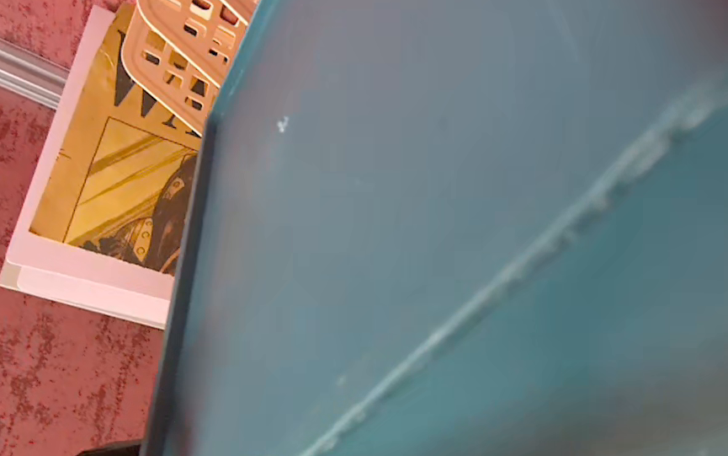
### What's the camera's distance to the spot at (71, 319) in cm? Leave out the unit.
66.7

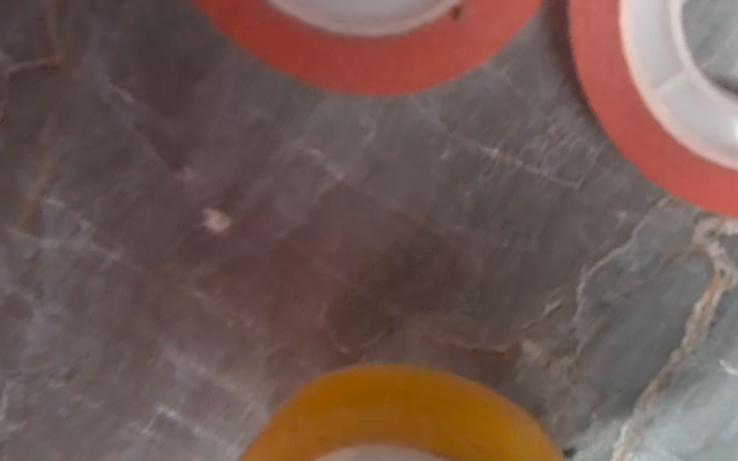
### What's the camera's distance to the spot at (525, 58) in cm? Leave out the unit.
8.2

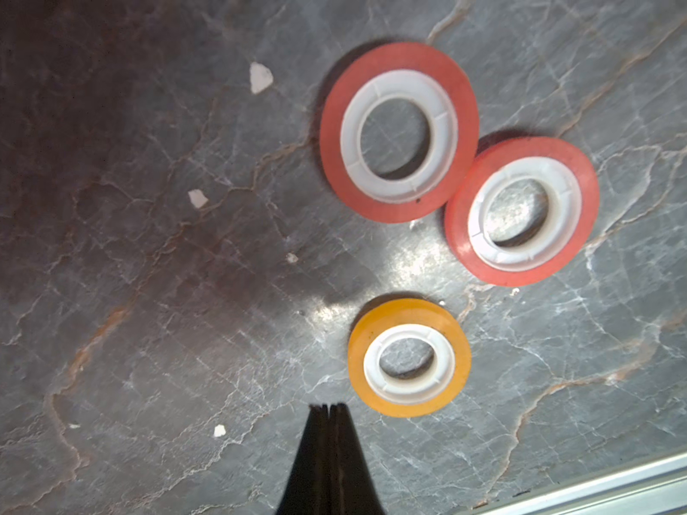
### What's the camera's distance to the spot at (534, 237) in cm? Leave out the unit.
11.8

